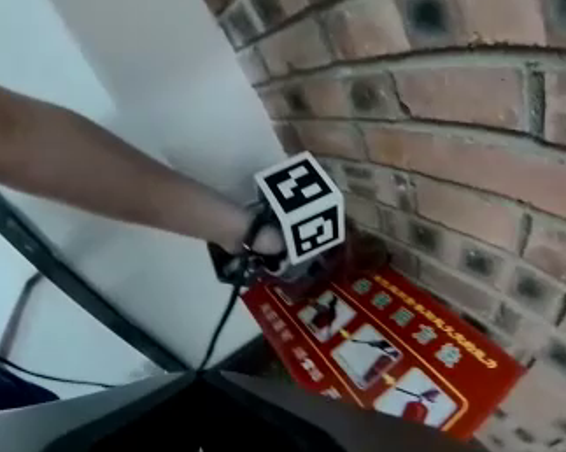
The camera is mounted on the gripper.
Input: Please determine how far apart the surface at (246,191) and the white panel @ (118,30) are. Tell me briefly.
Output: Roughly 13.9 in in a straight line.
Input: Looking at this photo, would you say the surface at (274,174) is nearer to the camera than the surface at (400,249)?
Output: yes
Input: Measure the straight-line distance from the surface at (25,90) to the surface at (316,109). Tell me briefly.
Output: Around 21.2 in.
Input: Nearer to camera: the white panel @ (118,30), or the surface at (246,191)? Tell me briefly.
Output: The closer one is the white panel @ (118,30).
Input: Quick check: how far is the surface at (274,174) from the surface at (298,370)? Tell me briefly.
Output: About 9.7 in.
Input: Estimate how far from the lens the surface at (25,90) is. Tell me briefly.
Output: Depth: 12.8 in.
